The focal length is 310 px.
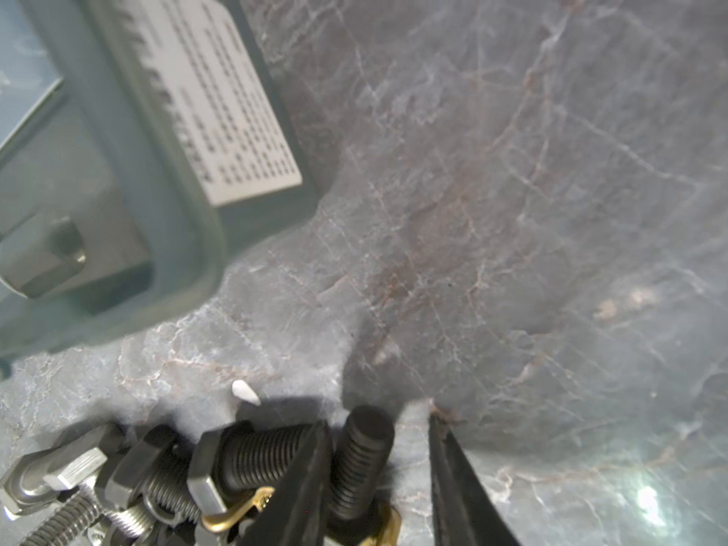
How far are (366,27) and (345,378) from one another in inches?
3.56

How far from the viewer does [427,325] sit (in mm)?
87

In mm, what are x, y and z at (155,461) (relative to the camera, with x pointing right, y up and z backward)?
(-82, -70, -129)

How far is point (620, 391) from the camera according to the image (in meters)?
0.076

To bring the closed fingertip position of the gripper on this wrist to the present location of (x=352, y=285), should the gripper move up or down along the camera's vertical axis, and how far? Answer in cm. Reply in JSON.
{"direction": "up", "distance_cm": 4.4}

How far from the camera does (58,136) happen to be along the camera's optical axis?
0.341 feet

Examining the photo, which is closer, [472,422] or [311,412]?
[472,422]

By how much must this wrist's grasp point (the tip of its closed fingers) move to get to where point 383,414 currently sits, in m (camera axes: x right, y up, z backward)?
(0.003, 0.005, -0.004)

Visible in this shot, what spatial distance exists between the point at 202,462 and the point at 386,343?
2.89 inches

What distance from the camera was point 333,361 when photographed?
101 millimetres

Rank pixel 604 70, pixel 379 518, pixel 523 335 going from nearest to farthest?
pixel 604 70 → pixel 523 335 → pixel 379 518

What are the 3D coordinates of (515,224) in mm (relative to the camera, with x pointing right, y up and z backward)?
(36, 11, -71)

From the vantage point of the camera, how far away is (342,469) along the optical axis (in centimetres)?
9.5

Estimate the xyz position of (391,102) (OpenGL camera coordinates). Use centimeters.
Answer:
(0.7, 3.7, -7.1)

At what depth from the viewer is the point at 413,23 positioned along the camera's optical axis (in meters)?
0.064

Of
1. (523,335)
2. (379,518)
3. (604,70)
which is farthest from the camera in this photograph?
(379,518)

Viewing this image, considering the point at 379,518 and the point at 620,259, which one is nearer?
the point at 620,259

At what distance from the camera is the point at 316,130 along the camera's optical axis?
7.8cm

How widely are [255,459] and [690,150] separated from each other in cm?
13.7

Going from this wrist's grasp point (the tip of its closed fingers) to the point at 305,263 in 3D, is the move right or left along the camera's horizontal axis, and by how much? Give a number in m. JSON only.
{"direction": "left", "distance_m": 0.020}

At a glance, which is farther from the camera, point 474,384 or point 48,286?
point 48,286

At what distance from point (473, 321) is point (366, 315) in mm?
30

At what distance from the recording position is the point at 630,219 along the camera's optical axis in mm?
63

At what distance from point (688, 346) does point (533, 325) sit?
1.28 inches

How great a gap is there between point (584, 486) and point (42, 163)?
19.8cm

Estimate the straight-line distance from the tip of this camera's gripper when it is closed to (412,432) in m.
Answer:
0.013

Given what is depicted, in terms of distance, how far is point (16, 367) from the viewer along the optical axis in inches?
6.62
